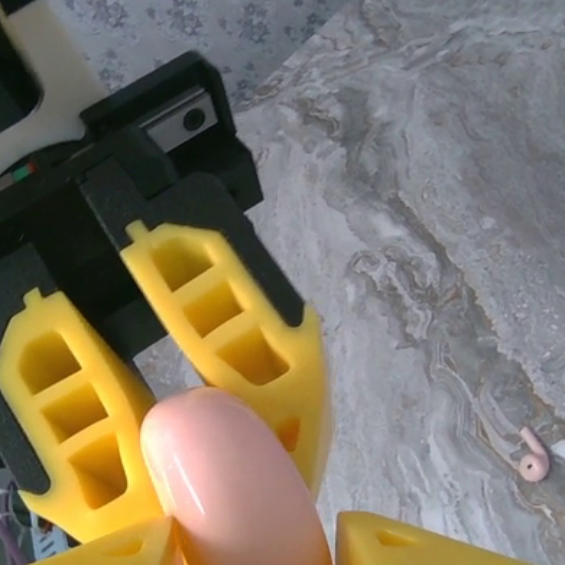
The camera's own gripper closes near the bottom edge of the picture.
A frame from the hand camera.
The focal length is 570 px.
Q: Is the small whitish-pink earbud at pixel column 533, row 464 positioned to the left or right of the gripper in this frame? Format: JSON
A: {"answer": "right"}
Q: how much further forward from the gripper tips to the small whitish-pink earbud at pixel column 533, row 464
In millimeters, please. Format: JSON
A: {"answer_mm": 190}
